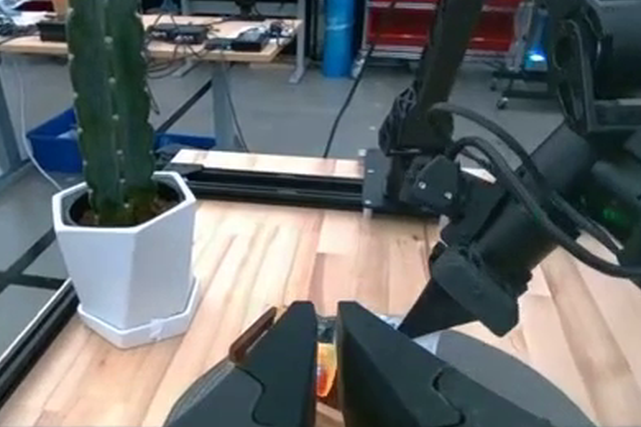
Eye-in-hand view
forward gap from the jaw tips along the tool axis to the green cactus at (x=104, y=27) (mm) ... 342
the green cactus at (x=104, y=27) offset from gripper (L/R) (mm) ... 146 to the left
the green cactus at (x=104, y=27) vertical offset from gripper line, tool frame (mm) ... 68 up
